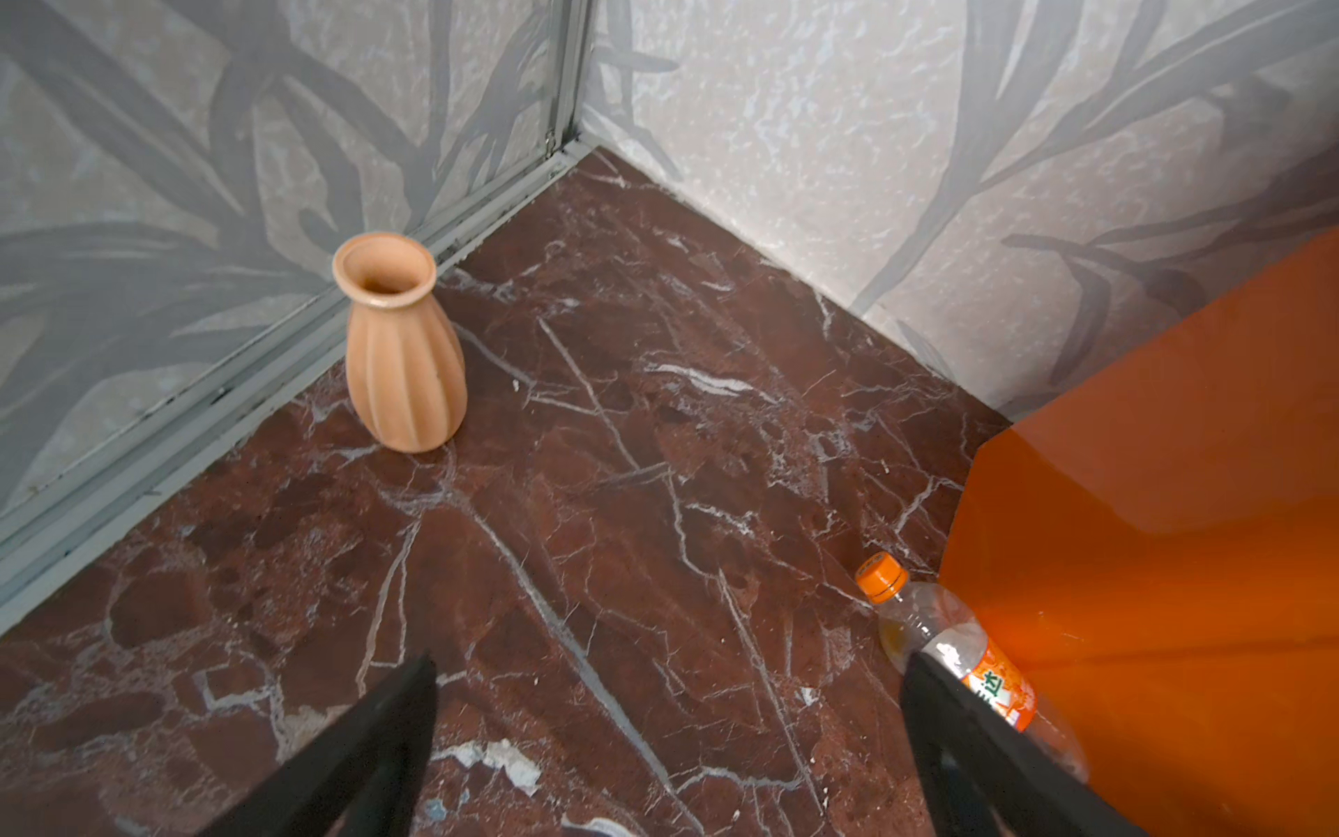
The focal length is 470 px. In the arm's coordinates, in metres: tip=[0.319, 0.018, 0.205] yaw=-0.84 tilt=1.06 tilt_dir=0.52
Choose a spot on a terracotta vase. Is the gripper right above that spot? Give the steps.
Terracotta vase: at (402, 353)
Going straight down, the gripper lands at: (536, 715)
Offset right in the image: about -0.092 m
Offset up in the image: about 0.136 m
Image right, in the arm's axes = (cos(yaw), sin(yaw)) = (cos(-0.84), sin(-0.84)) = (0.667, -0.745)
Image up, in the arm's axes = (-sin(yaw), cos(yaw)) = (0.745, 0.667)
Move = offset right * image right + offset up * image up = -0.092 * (0.667, -0.745) + 0.136 * (0.745, 0.667) = (0.040, 0.159) m
Target = tip + move = (0.319, 0.018) + (0.040, 0.159) = (0.359, 0.177) m
Distance to move = sqrt(0.040^2 + 0.159^2) = 0.164 m
Lined up (within 0.02 m)? 0.164 >= 0.02, so no
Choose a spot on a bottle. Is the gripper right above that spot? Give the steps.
Bottle: at (950, 646)
Going straight down, the gripper lands at: (536, 715)
Offset right in the image: about 0.243 m
Offset up in the image: about 0.033 m
Image right, in the arm's axes = (cos(yaw), sin(yaw)) = (cos(-0.84), sin(-0.84)) = (0.667, -0.745)
Image up, in the arm's axes = (-sin(yaw), cos(yaw)) = (0.745, 0.667)
Move = offset right * image right + offset up * image up = 0.243 * (0.667, -0.745) + 0.033 * (0.745, 0.667) = (0.187, -0.159) m
Target = tip + move = (0.319, 0.018) + (0.187, -0.159) = (0.506, -0.141) m
Distance to move = sqrt(0.187^2 + (-0.159)^2) = 0.245 m
Lined up (within 0.02 m)? 0.245 >= 0.02, so no
